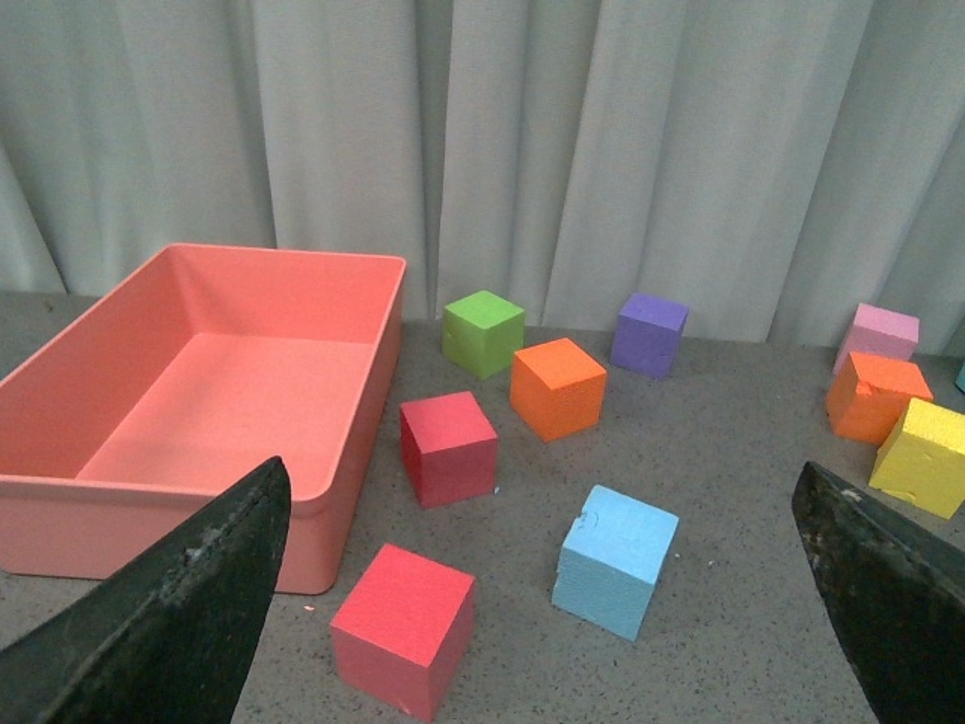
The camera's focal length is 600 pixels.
the orange cube at (x=558, y=383) ahead of fingertips along the approach axis: 0.356 meters
forward distance from the fingertips along the gripper's pointing direction to the blue block at (x=618, y=542): 0.189 meters
the blue block at (x=618, y=542) lateral side relative to the gripper: right
lateral correction for the orange cube at (x=558, y=383): 0.056 meters right
